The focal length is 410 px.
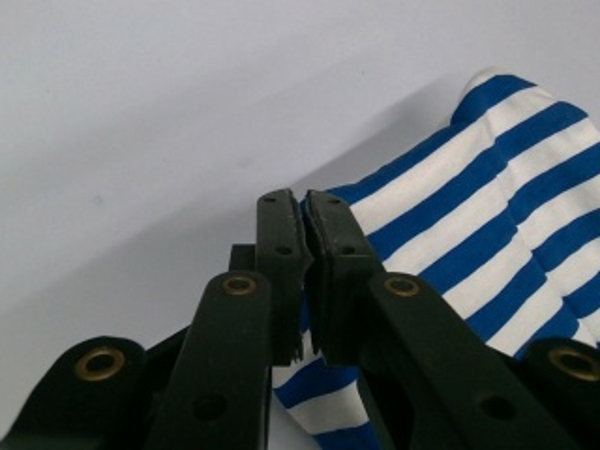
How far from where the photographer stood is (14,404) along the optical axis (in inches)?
4.35

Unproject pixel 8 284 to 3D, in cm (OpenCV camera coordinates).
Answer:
(-9.0, 1.8, 11.9)

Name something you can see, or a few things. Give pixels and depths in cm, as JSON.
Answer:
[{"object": "striped cloth", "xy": [520, 233], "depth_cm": 16.8}]

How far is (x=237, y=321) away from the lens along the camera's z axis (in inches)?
2.59

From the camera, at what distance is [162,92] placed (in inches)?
5.94

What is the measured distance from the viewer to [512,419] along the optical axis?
0.166ft

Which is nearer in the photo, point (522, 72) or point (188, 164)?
point (188, 164)

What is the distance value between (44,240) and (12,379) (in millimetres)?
42

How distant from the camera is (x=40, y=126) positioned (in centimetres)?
13.6

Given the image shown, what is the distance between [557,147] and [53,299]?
0.647 feet

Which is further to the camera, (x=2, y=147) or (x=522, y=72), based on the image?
(x=522, y=72)

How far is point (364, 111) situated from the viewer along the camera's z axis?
0.561 ft

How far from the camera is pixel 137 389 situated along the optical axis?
0.056 metres

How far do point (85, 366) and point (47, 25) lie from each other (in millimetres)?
148

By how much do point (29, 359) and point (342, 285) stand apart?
0.098m

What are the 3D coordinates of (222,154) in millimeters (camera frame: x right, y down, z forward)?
(-29, -26, 149)

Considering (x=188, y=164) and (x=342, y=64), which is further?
(x=342, y=64)

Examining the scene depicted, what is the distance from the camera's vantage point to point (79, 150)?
0.450 feet
